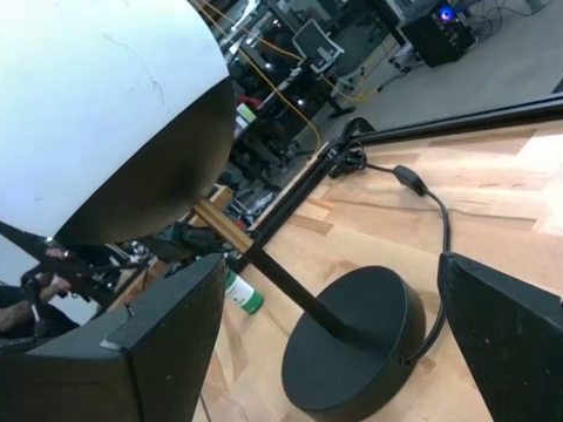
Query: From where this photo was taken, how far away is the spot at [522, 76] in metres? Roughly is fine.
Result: 2.3
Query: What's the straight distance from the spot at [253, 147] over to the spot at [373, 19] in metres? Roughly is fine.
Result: 2.2
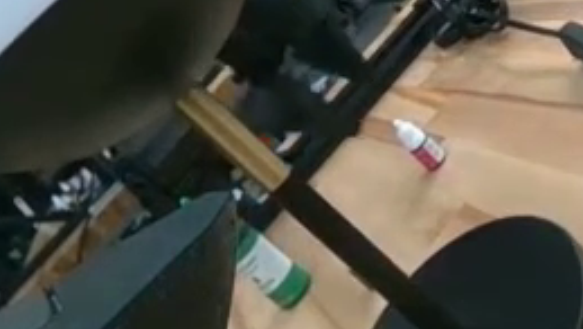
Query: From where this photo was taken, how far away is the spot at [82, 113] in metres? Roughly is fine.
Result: 0.3
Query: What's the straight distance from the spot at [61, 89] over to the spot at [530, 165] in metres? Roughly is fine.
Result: 0.3
